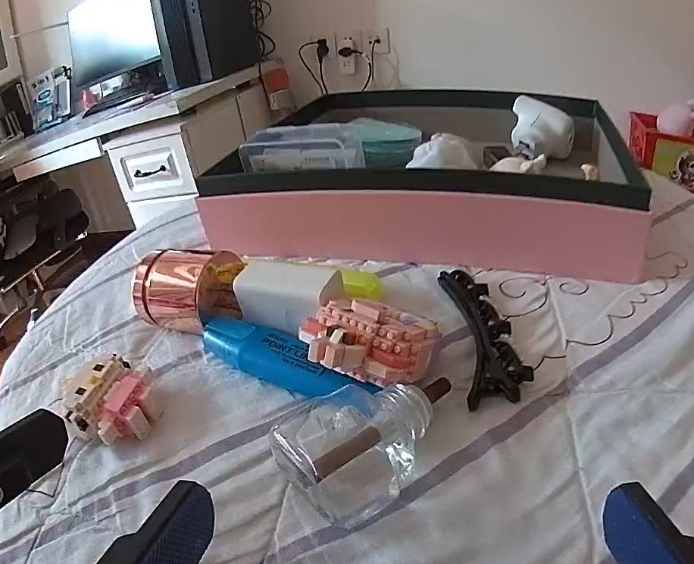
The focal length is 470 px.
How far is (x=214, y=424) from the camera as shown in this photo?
18.9 cm

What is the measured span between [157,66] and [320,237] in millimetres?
1545

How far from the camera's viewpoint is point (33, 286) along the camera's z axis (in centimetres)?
164.3

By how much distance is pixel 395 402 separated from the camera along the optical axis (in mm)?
166

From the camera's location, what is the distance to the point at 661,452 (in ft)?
0.450

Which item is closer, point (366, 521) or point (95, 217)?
point (366, 521)

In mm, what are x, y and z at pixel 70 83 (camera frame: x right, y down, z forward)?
(-1242, -926, 1686)

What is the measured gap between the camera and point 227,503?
15.5cm

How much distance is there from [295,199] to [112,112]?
1327mm

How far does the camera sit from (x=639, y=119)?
41.91 inches

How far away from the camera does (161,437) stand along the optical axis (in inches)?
7.36

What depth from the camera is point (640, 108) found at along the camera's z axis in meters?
1.121

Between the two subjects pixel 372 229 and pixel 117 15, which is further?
pixel 117 15

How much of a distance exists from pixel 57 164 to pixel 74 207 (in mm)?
428

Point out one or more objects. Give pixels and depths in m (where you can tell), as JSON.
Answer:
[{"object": "clear glass bottle", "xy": [357, 462]}, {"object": "red box", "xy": [691, 158], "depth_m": 0.960}, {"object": "pink box", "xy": [426, 215], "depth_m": 0.255}, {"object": "pink brick model", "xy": [369, 340], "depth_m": 0.173}, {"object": "black hair clip", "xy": [486, 340], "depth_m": 0.197}]

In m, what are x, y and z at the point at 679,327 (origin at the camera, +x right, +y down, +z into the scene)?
(0.165, 0.017, 0.190)

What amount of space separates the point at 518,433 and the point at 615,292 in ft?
0.378

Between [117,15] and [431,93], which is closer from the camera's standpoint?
[431,93]
